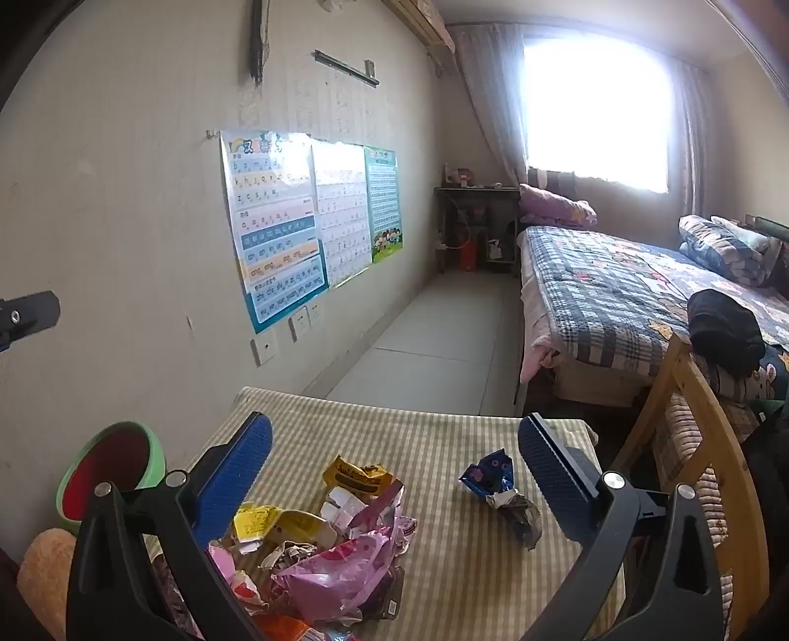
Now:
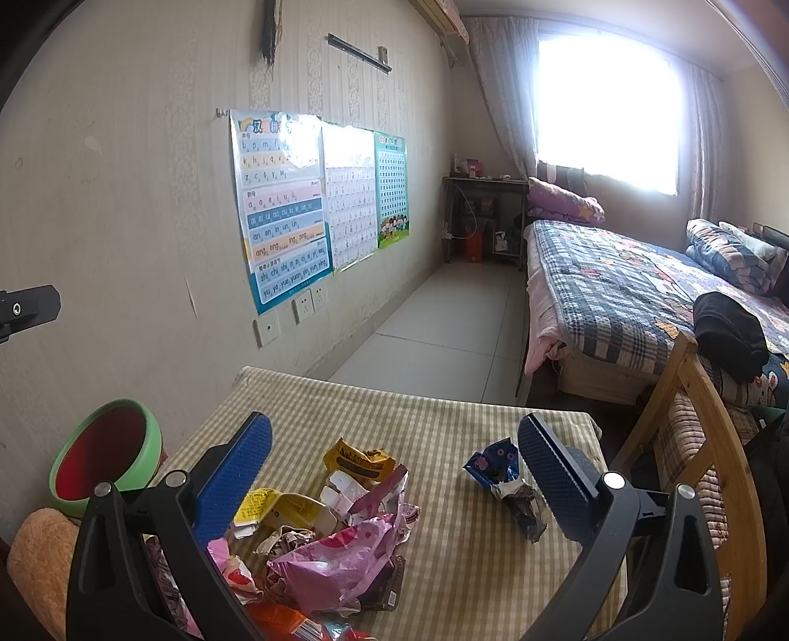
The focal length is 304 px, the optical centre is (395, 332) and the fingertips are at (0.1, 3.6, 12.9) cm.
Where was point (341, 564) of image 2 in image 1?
[341, 575]
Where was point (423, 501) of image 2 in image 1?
[420, 513]
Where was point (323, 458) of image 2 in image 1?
[322, 475]
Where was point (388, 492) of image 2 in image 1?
[385, 506]
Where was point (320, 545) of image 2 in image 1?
[321, 558]
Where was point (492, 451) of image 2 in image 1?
[487, 462]
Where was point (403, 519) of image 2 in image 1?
[400, 531]
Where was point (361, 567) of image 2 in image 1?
[360, 578]
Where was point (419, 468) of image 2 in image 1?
[416, 482]
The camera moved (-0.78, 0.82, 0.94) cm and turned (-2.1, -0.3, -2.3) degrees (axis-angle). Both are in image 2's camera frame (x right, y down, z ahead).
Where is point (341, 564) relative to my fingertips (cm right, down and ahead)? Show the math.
Same point in image 1: (341, 575)
Lens distortion: too large to triangulate
Estimated depth ≈ 16.0 cm
Right of the camera ≈ -3.7 cm
Down from the camera ≈ 15.8 cm
Offset = (right, down, depth) − fingertips = (-3.7, 15.8, 16.0) − (0.1, 3.6, 12.9) = (-3.8, 12.2, 3.1) cm
Between the fingers? no
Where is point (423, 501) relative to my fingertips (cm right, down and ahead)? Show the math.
Same point in image 1: (420, 513)
Lens distortion: too large to triangulate
Estimated depth ≈ 27.8 cm
Right of the camera ≈ 2.9 cm
Down from the camera ≈ 17.4 cm
Offset = (right, down, depth) − fingertips = (2.9, 17.4, 27.8) − (0.1, 3.6, 12.9) = (2.8, 13.8, 14.9) cm
Between the fingers? no
